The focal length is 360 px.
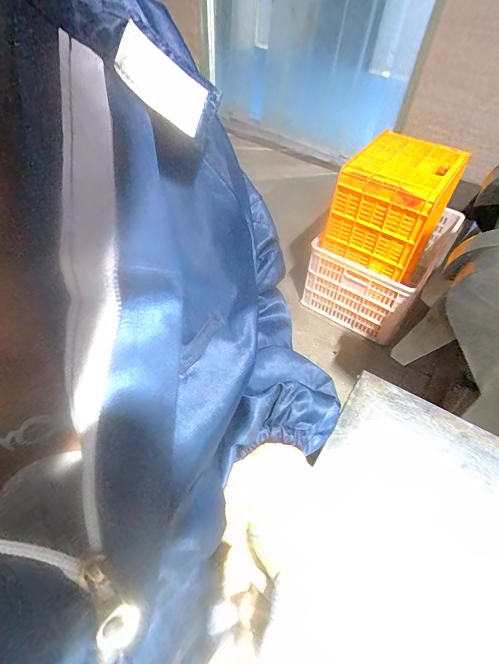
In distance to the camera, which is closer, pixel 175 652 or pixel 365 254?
pixel 175 652

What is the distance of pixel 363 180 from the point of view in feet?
3.722

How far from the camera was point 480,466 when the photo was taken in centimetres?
37.7

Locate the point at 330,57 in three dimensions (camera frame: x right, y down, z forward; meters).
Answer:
(0.497, -1.688, 2.221)

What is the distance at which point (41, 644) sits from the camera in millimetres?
114

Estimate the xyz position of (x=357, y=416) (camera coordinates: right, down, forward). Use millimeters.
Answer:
(122, 96, 409)

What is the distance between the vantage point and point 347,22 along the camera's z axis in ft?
6.957

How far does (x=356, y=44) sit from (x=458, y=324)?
2.192m

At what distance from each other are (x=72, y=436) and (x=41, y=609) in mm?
57

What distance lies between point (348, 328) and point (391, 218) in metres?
0.512

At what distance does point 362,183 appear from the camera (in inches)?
44.70

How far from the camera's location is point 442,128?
1952 mm

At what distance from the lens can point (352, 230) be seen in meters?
1.252

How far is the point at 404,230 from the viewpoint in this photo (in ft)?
3.708

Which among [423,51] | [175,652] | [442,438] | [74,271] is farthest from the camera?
[423,51]

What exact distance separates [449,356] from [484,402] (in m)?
0.396

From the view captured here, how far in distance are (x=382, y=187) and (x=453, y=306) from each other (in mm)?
545

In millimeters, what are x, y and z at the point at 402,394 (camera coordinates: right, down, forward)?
(182, 75, 430)

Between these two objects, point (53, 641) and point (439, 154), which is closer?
point (53, 641)

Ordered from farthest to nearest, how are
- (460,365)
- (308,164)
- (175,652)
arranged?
(308,164) > (460,365) > (175,652)

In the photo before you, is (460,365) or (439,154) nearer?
(460,365)

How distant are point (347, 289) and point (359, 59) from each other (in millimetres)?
1650

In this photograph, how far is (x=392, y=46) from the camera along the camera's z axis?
2061 mm
